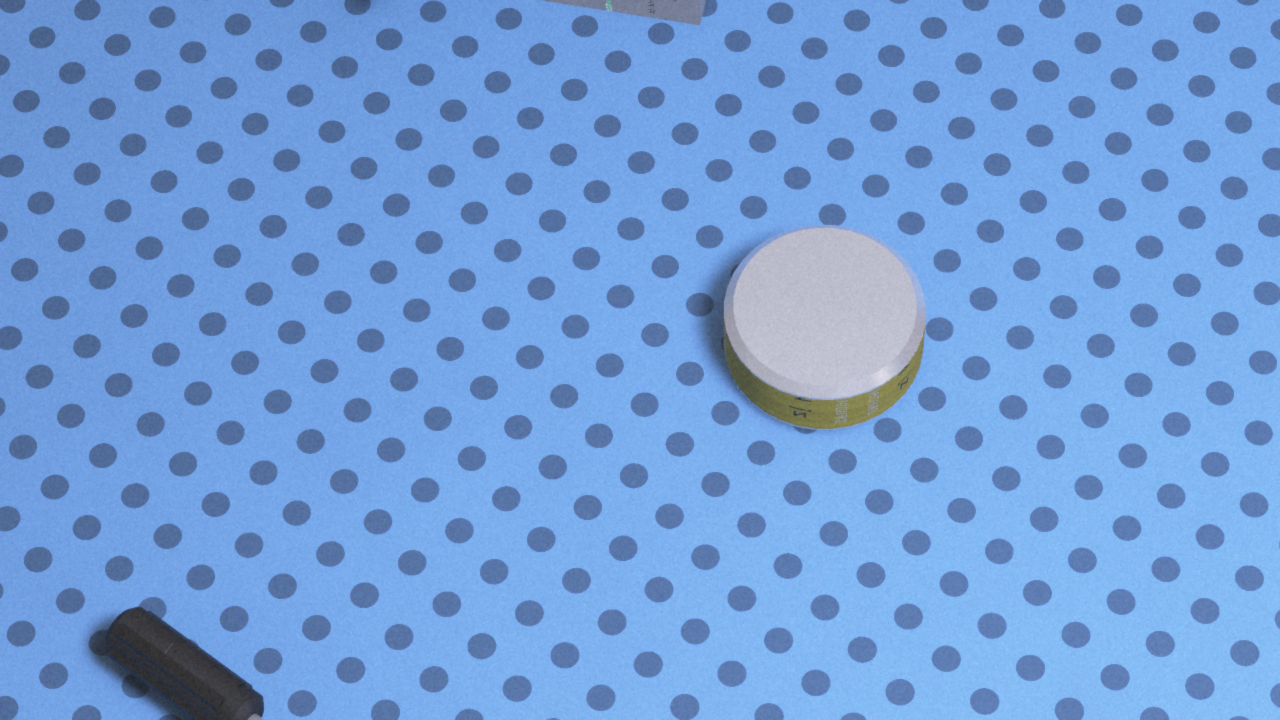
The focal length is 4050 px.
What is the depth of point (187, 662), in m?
1.634
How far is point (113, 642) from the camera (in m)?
1.644
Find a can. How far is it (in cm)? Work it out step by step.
Position in the image: (824, 327)
Opposite edges: (825, 225), (825, 429)
Span in the image = 429 − 225 = 204 px
True span ≈ 8.8 cm
Distance = focal length × true span ÷ span in the image = 4050 × 8.8 ÷ 204 = 174.7 cm
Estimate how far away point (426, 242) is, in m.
1.760
